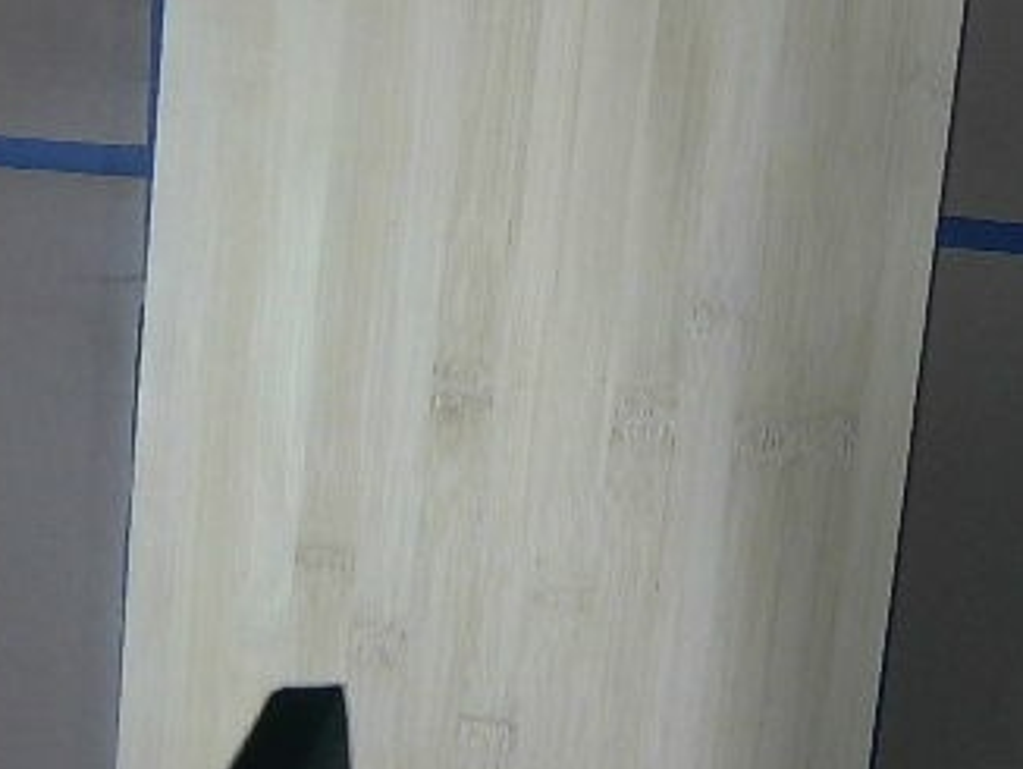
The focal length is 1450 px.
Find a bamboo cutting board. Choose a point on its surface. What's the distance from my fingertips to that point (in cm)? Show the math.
Where the fingertips would meet: pixel (780, 722), depth: about 16.0 cm
Bamboo cutting board: pixel (544, 208), depth: about 45.4 cm
Forward = object depth - fingertip depth = 45.4 - 16.0 = 29.4 cm
Right of the fingertips: about -5.1 cm
Down from the fingertips: about -5.5 cm
Distance = sqrt(forward^2 + right^2 + down^2) = sqrt(29.4^2 + (-5.1)^2 + (-5.5)^2) = 30.3 cm
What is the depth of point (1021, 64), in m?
0.455
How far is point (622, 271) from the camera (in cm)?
45.5
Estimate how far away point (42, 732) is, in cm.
48.8
